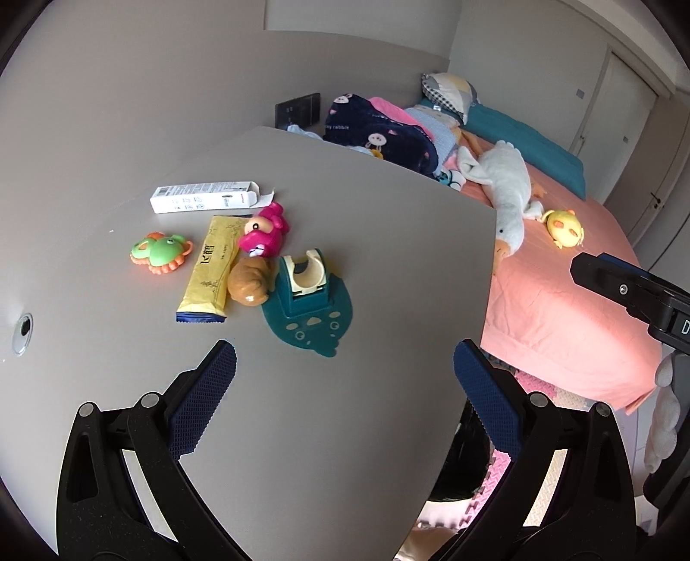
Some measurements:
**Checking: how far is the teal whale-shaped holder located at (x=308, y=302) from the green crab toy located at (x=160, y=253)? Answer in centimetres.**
16 centimeters

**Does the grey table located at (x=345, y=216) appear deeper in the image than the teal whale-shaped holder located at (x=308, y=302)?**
Yes

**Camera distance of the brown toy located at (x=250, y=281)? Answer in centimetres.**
21 centimeters

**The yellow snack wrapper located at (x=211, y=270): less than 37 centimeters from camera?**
Yes

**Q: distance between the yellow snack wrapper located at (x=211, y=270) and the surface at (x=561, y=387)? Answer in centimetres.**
144 centimeters

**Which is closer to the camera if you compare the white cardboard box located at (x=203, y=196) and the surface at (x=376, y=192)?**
The white cardboard box located at (x=203, y=196)

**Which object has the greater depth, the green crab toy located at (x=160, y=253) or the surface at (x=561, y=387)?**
The surface at (x=561, y=387)

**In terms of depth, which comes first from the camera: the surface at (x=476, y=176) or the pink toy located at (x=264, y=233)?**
The pink toy located at (x=264, y=233)

